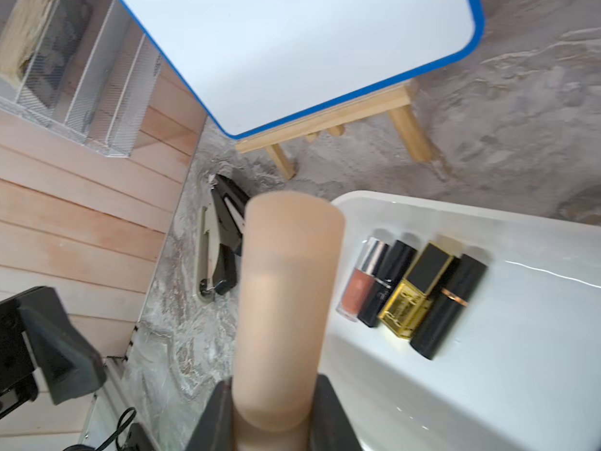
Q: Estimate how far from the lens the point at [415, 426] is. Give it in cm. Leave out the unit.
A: 26.9
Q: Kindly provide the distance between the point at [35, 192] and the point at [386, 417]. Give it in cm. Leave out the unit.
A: 65.5
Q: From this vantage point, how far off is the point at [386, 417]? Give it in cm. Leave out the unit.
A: 28.5
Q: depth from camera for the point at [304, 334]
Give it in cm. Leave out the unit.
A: 7.4
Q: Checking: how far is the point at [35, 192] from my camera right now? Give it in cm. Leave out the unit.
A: 55.6
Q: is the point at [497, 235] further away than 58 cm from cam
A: no
